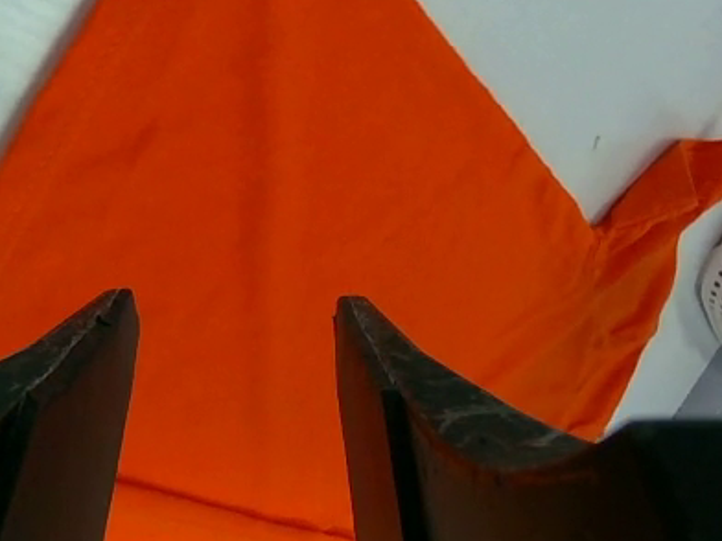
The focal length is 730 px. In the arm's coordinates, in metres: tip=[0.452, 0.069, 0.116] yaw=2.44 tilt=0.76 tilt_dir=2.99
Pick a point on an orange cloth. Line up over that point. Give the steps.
Orange cloth: pixel (258, 140)
Spot straight below the gripper: (44, 164)
Gap right in the image ≈ 0.079 m
Gap up in the image ≈ -0.013 m, after correcting for the viewing angle (in raw pixels, the point is above the landing spot)
Image right, in the arm's axes = (cos(yaw), sin(yaw)) = (cos(2.44), sin(2.44)) = (-0.764, 0.645)
Image up, in the arm's axes = (-sin(yaw), cos(yaw)) = (-0.645, -0.764)
Move = gap right · image right + gap up · image up = 0.079 · (-0.764, 0.645) + (-0.013) · (-0.645, -0.764) = (-0.052, 0.061) m
Target = tip + move = (0.452, 0.069) + (-0.052, 0.061) = (0.400, 0.130) m
Length of the move = √((-0.052)² + 0.061²) = 0.080 m
Lined up to begin with (within 0.02 m)? 0.080 ≥ 0.02, so no
